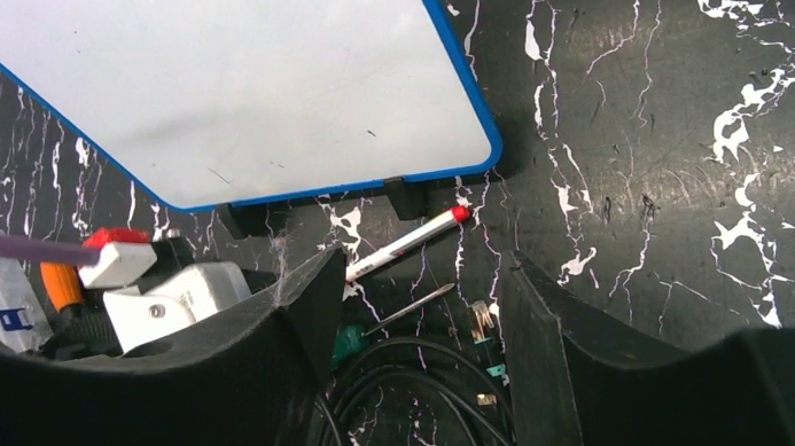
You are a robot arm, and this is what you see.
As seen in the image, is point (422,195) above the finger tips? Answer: yes
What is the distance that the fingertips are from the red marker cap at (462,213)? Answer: 16.7 cm
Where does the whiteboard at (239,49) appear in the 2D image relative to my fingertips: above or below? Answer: above
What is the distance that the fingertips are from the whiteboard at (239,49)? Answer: 18.1 cm
